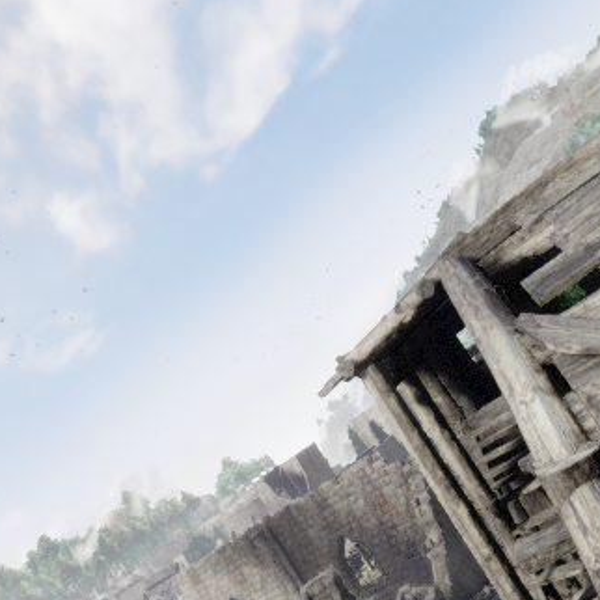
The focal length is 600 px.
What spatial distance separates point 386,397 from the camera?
10400mm

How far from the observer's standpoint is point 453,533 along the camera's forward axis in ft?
88.5

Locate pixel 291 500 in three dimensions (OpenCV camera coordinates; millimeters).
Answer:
(-967, 21506, 60805)

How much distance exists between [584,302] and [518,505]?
28.5 ft

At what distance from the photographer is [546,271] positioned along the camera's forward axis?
7.98 meters

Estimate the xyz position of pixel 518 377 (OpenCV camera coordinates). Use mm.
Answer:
(2244, 875, 6480)

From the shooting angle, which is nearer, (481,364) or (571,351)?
(571,351)

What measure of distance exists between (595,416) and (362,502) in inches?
1055

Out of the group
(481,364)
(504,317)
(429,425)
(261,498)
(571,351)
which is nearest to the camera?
(571,351)

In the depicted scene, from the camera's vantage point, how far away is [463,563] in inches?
1007

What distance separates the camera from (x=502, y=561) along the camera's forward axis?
31.8 ft

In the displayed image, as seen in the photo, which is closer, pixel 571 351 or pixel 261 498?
pixel 571 351

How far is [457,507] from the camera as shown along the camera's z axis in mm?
9934

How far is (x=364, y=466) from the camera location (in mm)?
30443

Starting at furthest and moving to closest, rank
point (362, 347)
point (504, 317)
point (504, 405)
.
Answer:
point (504, 405) > point (362, 347) > point (504, 317)

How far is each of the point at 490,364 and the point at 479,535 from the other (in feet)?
13.4

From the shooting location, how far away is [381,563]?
30.1 meters

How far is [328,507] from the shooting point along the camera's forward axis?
31.1 m

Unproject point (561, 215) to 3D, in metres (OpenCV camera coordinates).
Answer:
(3.43, -1.01, 8.76)

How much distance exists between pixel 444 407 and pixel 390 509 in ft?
58.1

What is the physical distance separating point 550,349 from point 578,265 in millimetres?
1647

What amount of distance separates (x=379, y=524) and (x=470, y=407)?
718 inches

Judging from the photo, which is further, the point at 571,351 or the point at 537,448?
the point at 571,351
